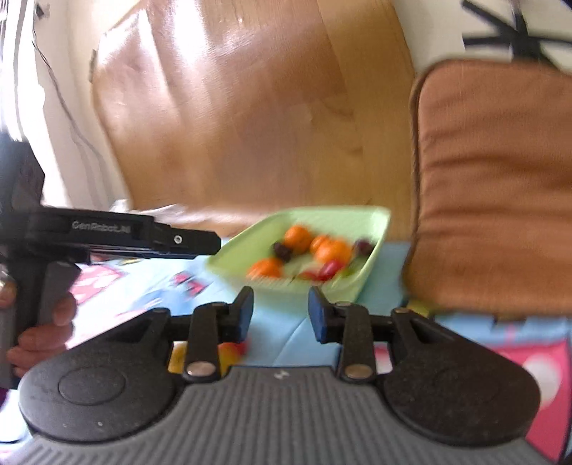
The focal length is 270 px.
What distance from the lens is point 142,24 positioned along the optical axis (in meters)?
0.37

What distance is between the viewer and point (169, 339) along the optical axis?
0.08 m

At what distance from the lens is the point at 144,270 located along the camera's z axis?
0.42 meters

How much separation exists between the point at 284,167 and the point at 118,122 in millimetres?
475

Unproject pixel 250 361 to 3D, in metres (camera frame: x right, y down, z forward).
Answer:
(-0.024, 0.109, 0.202)

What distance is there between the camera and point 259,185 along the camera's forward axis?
44.3cm

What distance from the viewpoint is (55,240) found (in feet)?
0.32

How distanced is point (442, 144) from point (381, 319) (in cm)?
26.7

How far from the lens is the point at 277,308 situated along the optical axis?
242 millimetres

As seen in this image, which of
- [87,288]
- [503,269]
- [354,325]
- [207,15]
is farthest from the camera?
[87,288]

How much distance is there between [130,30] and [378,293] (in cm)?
66.4

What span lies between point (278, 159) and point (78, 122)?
0.72 m

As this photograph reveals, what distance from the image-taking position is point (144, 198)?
649mm

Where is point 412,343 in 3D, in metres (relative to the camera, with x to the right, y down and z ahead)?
(0.038, 0.033, 0.066)

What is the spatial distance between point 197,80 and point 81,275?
471 mm

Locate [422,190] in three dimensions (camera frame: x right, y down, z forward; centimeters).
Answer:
(18.0, -5.0, 30.0)

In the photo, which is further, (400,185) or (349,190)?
(349,190)

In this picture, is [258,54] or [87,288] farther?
[87,288]

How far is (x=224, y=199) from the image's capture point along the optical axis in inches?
19.70

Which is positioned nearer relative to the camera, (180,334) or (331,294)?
(180,334)

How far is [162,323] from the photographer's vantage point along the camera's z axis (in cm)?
7.8

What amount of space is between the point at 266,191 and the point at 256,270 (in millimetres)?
195

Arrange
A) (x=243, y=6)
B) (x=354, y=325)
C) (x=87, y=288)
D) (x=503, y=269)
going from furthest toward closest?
(x=87, y=288) > (x=243, y=6) > (x=503, y=269) > (x=354, y=325)
